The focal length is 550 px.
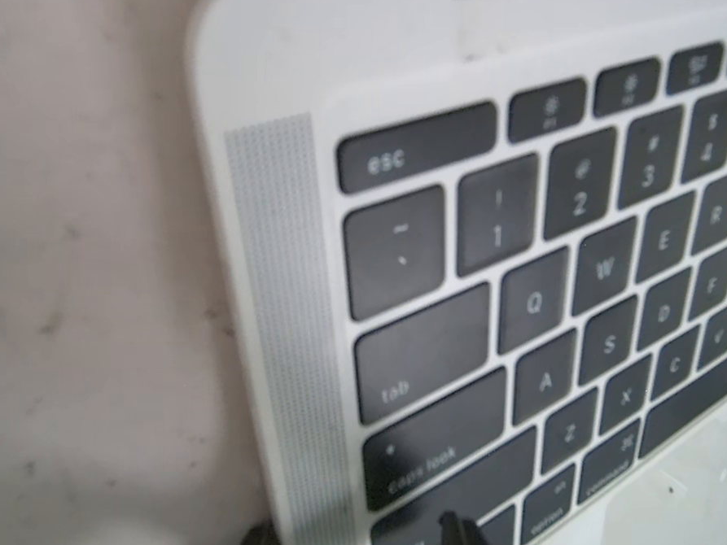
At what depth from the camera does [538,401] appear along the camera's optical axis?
0.108 metres

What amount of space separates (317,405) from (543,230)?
1.79 inches

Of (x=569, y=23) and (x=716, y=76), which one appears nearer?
(x=569, y=23)

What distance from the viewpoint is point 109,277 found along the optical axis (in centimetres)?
6.2

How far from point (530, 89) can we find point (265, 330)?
0.161 feet

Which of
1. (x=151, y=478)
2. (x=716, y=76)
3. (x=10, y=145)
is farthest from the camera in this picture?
(x=716, y=76)

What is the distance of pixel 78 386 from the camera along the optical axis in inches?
2.59

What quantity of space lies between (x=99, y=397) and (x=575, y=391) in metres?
0.089

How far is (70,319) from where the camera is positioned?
63 mm

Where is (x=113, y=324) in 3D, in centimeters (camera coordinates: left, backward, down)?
(2.9, -6.5, 0.6)

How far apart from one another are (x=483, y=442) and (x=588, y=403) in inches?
1.23

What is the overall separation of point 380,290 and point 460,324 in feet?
0.060

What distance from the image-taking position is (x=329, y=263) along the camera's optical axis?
0.070m

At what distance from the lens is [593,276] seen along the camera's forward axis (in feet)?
0.339

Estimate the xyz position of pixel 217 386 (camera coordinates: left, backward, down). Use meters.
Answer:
(0.019, -0.073, 0.014)

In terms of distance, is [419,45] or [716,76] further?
[716,76]

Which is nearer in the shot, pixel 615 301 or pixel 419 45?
pixel 419 45

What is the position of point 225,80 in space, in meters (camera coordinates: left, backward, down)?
(0.014, -0.056, -0.019)

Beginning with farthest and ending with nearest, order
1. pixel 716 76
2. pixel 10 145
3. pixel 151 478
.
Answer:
pixel 716 76 → pixel 151 478 → pixel 10 145

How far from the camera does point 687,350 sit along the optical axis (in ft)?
0.450

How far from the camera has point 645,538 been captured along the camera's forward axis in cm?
16.7

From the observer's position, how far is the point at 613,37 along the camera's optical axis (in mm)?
83

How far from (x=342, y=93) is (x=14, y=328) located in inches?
1.73
